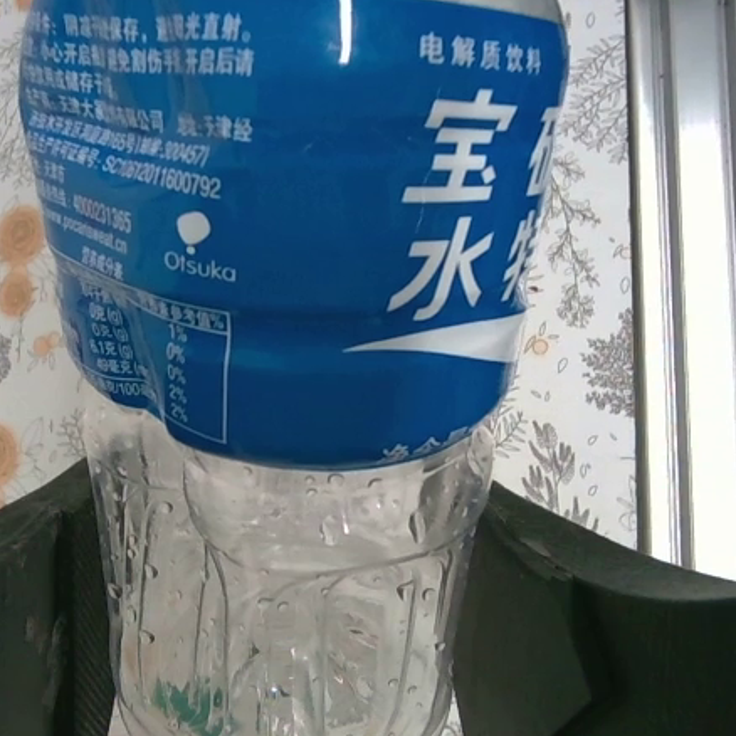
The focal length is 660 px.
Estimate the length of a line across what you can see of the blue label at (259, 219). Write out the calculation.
True size ≈ 5.5 cm
Endpoints: (39, 193), (530, 252)
Size in pixels = √((530 - 39)² + (252 - 193)²) = 495 px
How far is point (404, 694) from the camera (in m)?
0.103
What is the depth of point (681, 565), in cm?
31.3
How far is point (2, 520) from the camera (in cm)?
9.7
